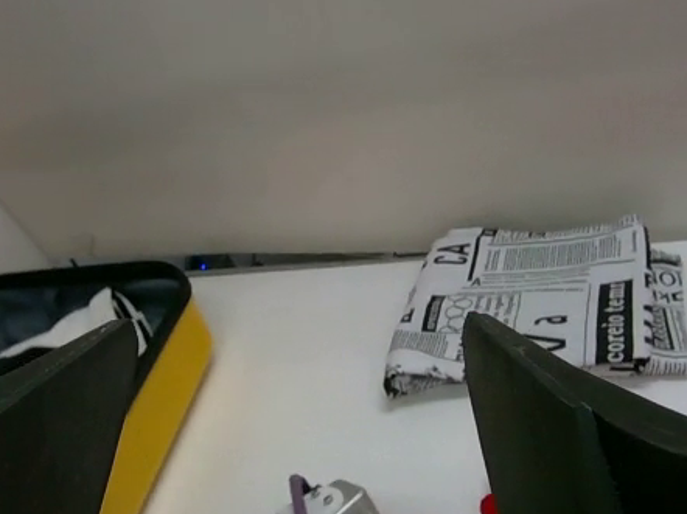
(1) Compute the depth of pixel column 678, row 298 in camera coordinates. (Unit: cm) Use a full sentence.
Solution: The distance between the lens and pixel column 678, row 298 is 61.8 centimetres.
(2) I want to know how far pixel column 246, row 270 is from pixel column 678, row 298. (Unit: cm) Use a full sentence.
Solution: The segment joining pixel column 246, row 270 and pixel column 678, row 298 has a length of 55.2 centimetres.
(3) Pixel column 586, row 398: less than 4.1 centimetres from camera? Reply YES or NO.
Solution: NO
